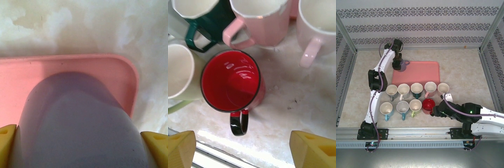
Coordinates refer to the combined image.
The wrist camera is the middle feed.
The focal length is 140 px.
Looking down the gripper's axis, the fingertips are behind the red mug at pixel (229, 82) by 17.5 cm.
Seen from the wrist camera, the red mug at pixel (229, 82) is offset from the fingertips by 2.3 cm left.
